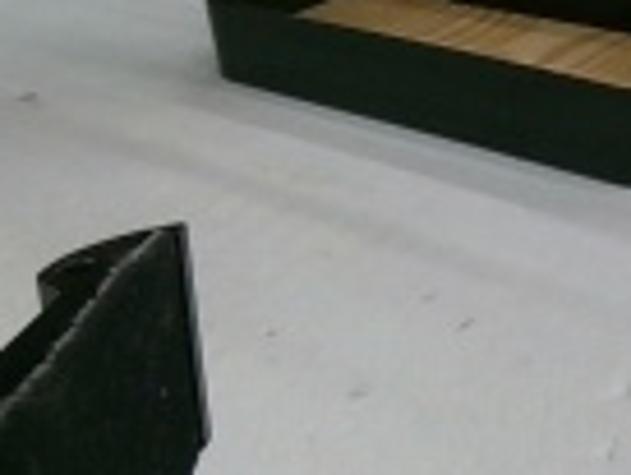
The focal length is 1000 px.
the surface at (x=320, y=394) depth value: 22cm
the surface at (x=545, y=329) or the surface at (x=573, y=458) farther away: the surface at (x=545, y=329)
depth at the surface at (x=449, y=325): 23cm
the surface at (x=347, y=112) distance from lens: 35cm
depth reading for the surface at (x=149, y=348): 9cm
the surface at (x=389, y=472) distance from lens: 19cm
